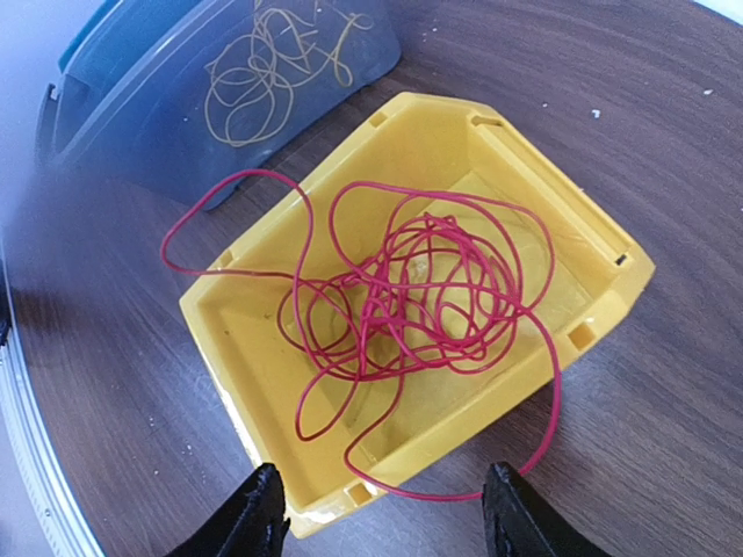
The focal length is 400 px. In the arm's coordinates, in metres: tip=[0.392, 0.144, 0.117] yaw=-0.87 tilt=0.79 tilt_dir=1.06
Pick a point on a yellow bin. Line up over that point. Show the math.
Yellow bin: pixel (615, 290)
Where the gripper would land: (411, 469)
Gap right in the image ≈ 0.069 m
Gap up in the image ≈ 0.051 m
Image right, in the arm's axes = (cos(yaw), sin(yaw)) = (cos(-0.87), sin(-0.87)) = (0.645, -0.764)
Image up, in the arm's axes = (-sin(yaw), cos(yaw)) = (0.764, 0.645)
Move = gap right · image right + gap up · image up = 0.069 · (0.645, -0.764) + 0.051 · (0.764, 0.645) = (0.083, -0.020) m
New position = tip + move = (0.392, 0.144) + (0.083, -0.020) = (0.475, 0.124) m
Length of the move = √(0.083² + (-0.020)²) = 0.085 m
Lined up to begin with (within 0.02 m)? 0.085 ≥ 0.02, so no
